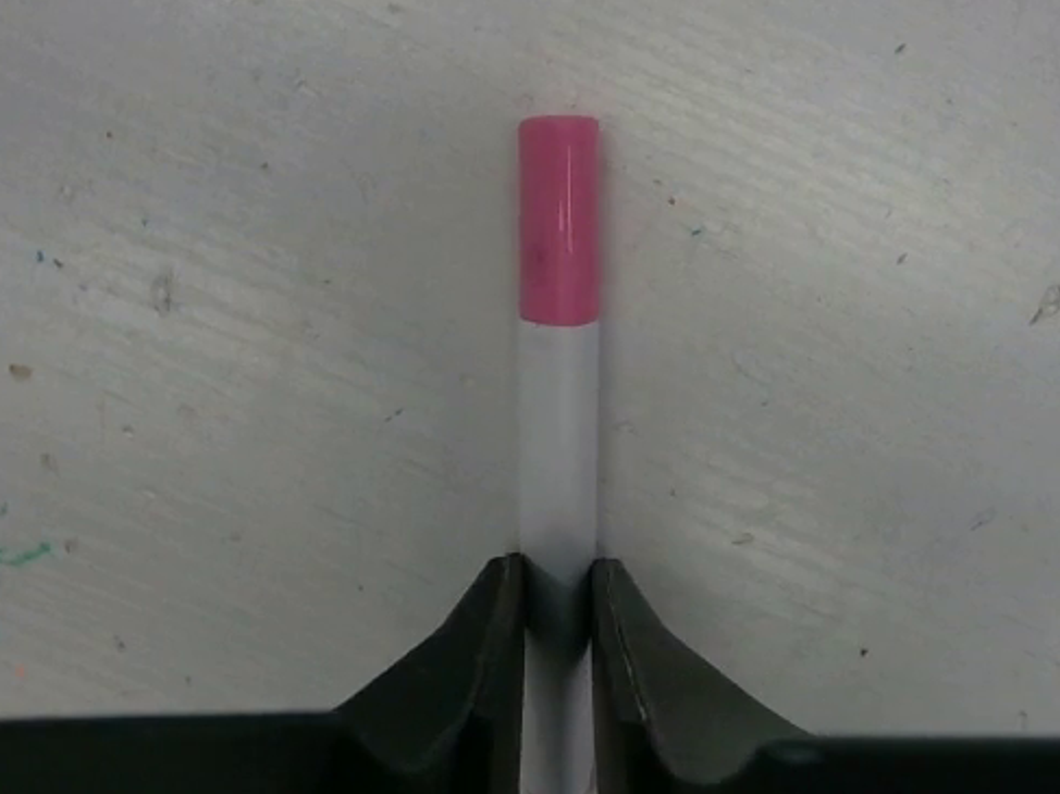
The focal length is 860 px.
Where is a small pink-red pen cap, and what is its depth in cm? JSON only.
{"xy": [558, 146], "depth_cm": 12.5}
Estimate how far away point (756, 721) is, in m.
0.077
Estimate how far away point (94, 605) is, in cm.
15.5
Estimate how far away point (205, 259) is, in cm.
13.7
